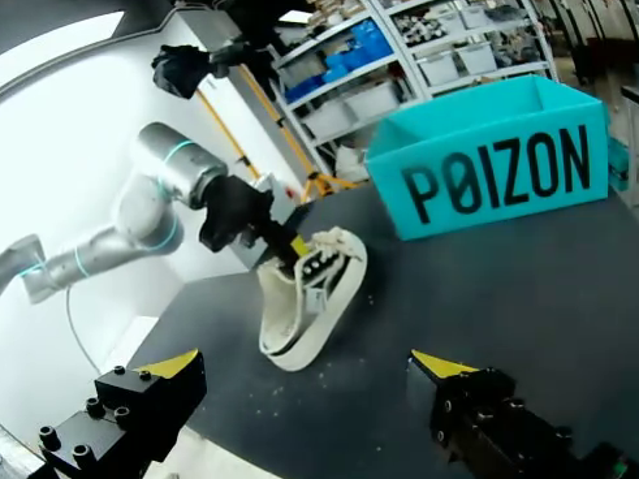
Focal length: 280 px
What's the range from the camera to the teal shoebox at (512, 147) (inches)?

10.5 inches.

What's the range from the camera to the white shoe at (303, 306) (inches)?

14.3 inches.

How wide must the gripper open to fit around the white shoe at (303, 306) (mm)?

137 millimeters.

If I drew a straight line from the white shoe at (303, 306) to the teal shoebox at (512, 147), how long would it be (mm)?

360 millimeters.

